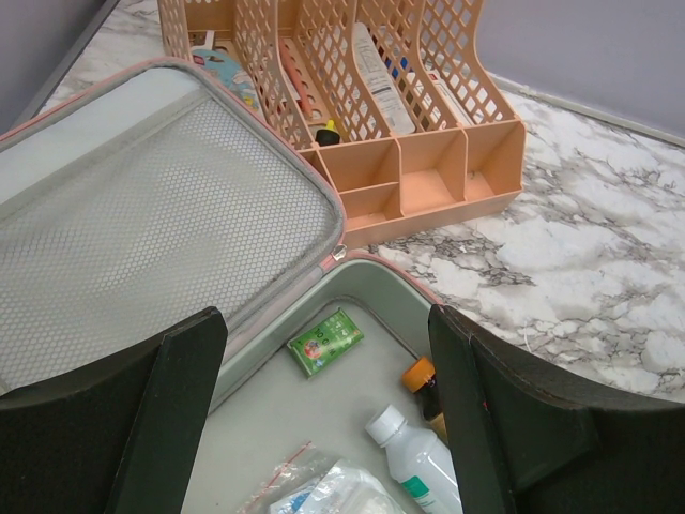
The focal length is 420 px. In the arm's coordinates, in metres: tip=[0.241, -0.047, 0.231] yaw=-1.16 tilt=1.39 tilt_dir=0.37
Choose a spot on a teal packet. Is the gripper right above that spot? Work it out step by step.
Teal packet: at (336, 334)
Spot straight below the gripper: (275, 415)
Offset right in the image ≈ 0.045 m
Offset up in the image ≈ 0.062 m
Image right, in the arm's axes = (cos(yaw), sin(yaw)) = (cos(-1.16), sin(-1.16)) = (0.399, -0.917)
Image up, in the arm's axes = (-sin(yaw), cos(yaw)) = (0.917, 0.399)
Move = offset right × image right + offset up × image up = 0.045 × (0.399, -0.917) + 0.062 × (0.917, 0.399) = (0.075, -0.017) m
New position = tip + move = (0.241, -0.047) + (0.075, -0.017) = (0.316, -0.064) m
Length of the move = √(0.075² + (-0.017)²) = 0.077 m
Lined up (within 0.02 m)? 0.077 ≥ 0.02, so no
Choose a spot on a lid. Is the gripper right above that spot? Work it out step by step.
Lid: at (155, 206)
Spot straight below the gripper: (275, 415)
Offset right in the image ≈ -0.101 m
Offset up in the image ≈ 0.124 m
Image right, in the arm's axes = (cos(yaw), sin(yaw)) = (cos(-1.16), sin(-1.16)) = (0.399, -0.917)
Image up, in the arm's axes = (-sin(yaw), cos(yaw)) = (0.917, 0.399)
Move = offset right × image right + offset up × image up = -0.101 × (0.399, -0.917) + 0.124 × (0.917, 0.399) = (0.073, 0.142) m
New position = tip + move = (0.241, -0.047) + (0.073, 0.142) = (0.314, 0.095) m
Length of the move = √(0.073² + 0.142²) = 0.160 m
Lined up (within 0.02 m)? 0.160 ≥ 0.02, so no
